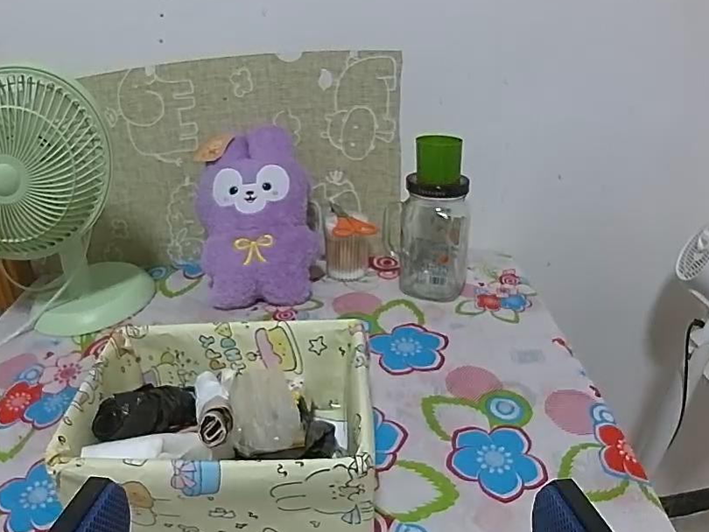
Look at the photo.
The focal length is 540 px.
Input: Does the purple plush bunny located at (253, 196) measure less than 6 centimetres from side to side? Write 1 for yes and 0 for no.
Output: 0
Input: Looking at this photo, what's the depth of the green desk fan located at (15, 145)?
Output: That's 43.6 centimetres.
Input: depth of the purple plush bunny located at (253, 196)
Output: Somewhere near 60.7 centimetres.
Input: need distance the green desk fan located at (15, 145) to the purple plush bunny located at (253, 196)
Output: Around 27.7 centimetres, point to point.
